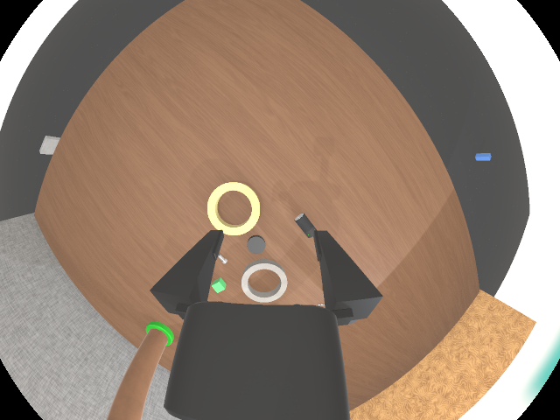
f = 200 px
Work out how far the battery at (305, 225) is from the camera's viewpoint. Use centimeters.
40.8 centimeters.
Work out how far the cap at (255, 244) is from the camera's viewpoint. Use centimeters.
41.6 centimeters.
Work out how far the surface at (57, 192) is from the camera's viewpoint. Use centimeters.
33.7 centimeters.
